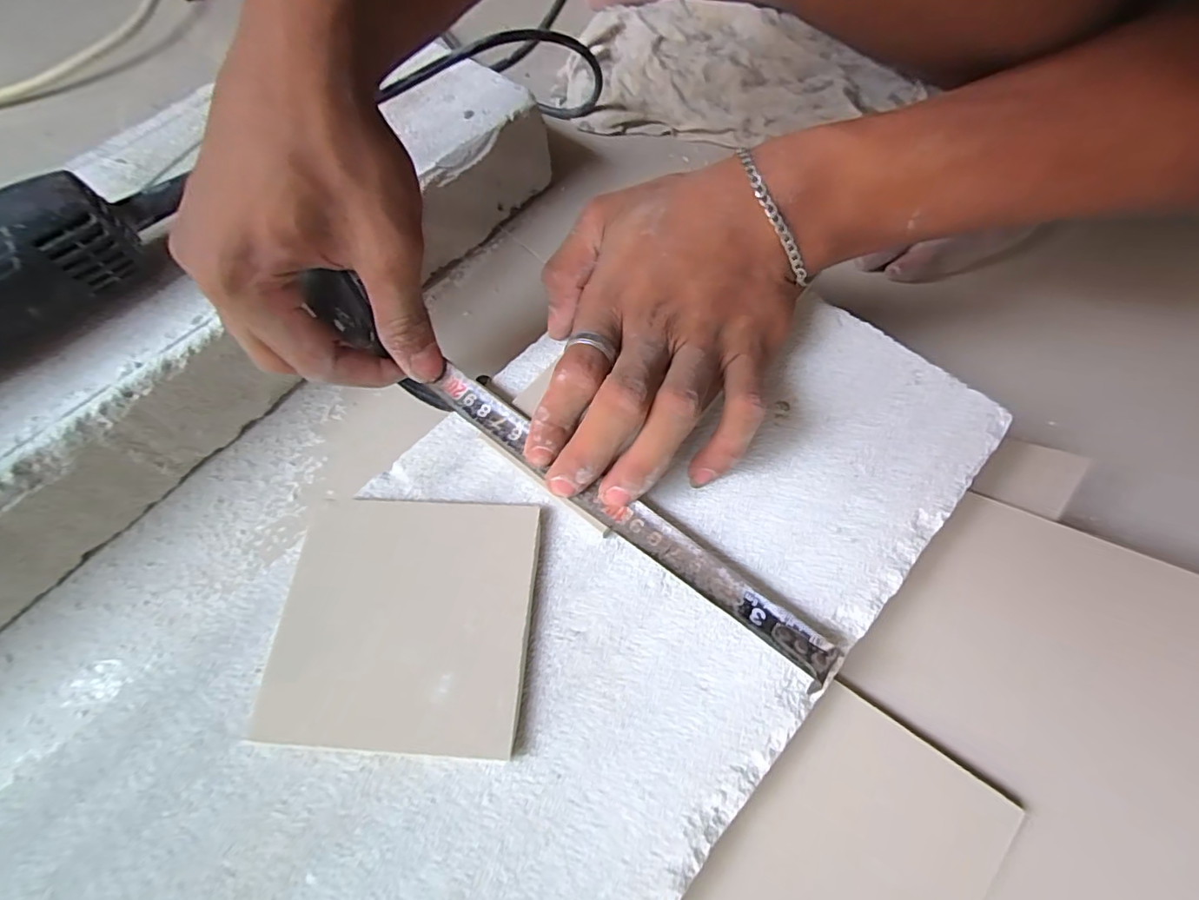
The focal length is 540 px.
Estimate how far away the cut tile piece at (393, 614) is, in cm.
22.0
